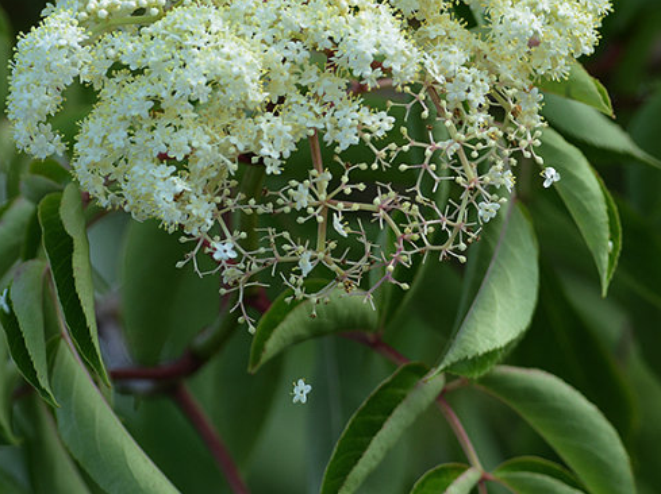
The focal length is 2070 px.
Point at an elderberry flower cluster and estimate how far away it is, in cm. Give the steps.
Location: (308, 57)
Opposite edges: (12, 89), (596, 24)
Size in pixels = sqrt((596 - 12)^2 + (89 - 24)^2) = 588 px
True size: about 15.1 cm
Distance = focal length * true size / size in pixels = 2070 * 15.1 / 588 = 53.2 cm
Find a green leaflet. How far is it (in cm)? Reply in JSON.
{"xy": [371, 440], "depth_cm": 54.9}
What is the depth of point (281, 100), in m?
0.528
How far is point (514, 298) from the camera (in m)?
0.544
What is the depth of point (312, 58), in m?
0.529
